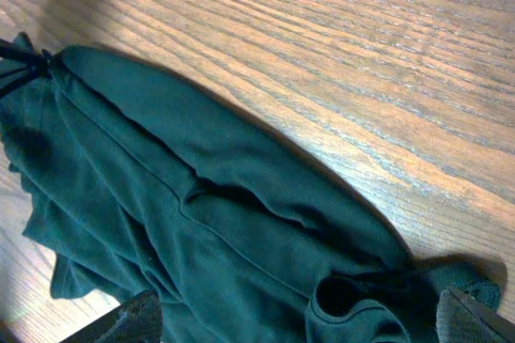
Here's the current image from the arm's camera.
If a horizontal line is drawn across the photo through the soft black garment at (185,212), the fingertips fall below it.
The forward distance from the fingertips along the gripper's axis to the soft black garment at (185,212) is 18.5cm.
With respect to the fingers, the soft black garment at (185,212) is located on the left.
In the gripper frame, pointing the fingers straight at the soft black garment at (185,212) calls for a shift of 9.5cm left and 6.7cm down.
